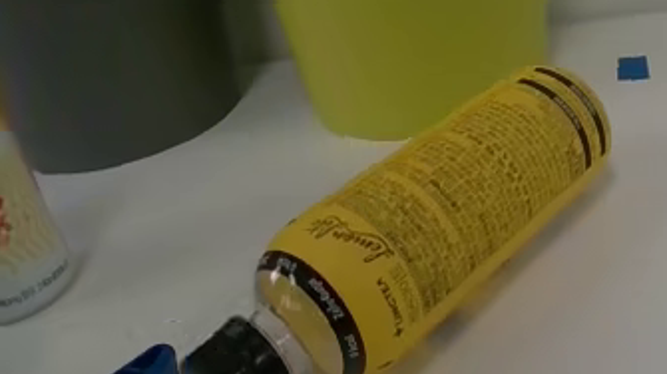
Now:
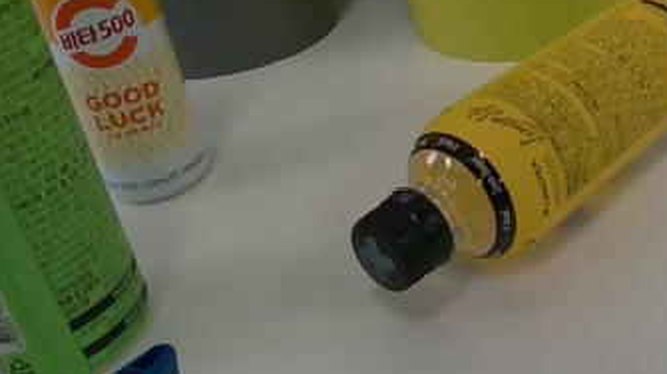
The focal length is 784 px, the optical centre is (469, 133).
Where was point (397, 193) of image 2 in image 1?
[228, 325]
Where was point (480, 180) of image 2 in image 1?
[320, 304]
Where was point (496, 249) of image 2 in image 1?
out of view
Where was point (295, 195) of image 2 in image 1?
[159, 308]
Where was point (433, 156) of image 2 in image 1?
[274, 275]
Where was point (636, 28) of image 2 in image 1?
[508, 114]
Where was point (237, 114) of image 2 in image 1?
[118, 212]
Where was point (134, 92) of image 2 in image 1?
out of view
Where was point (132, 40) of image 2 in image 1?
out of view
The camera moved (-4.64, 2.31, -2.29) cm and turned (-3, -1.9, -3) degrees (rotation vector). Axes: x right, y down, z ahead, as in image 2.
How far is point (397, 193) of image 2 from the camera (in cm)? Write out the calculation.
In image 1: (228, 325)
Lens distortion: small
Corrected for the turn = (228, 325) rotated by (3, 1.9, 3) degrees = (250, 269)
Disparity in x = 250 - 397 = -147 px
Pixels from centre = 250 - 469 = -219 px
Depth = (focal length * move right - pixels from centre * move ahead) / disparity = (784 * (-4.64) - (-219) * (-2.29)) / (-147) = (-3637.76 - 501.51) / (-147) = -4139.27 / (-147) = 28.2 cm
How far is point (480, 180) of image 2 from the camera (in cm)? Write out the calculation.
In image 1: (320, 304)
Lens distortion: small
Corrected for the turn = (320, 304) rotated by (3, 1.9, 3) degrees = (341, 253)
Disparity in x = 341 - 480 = -139 px
Pixels from centre = 341 - 469 = -128 px
Depth = (focal length * move right - pixels from centre * move ahead) / disparity = (784 * (-4.64) - (-128) * (-2.29)) / (-139) = (-3637.76 - 293.12) / (-139) = -3930.88 / (-139) = 28.3 cm
